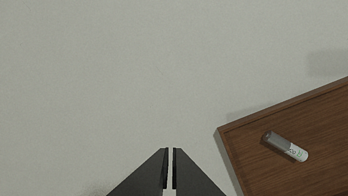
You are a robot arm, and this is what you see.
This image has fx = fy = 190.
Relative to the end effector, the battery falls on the right.
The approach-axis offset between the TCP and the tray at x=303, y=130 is 4.0 inches.
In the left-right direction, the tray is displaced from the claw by 6.1 inches right.
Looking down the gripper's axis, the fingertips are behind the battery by 3.4 inches.
